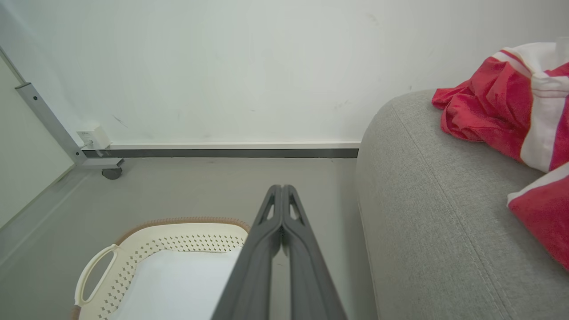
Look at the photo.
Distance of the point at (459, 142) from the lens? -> ~26.1 centimetres
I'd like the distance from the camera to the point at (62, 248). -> ~60.8 centimetres
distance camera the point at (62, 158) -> ~74.2 centimetres
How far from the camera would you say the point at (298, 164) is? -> ~79.8 centimetres
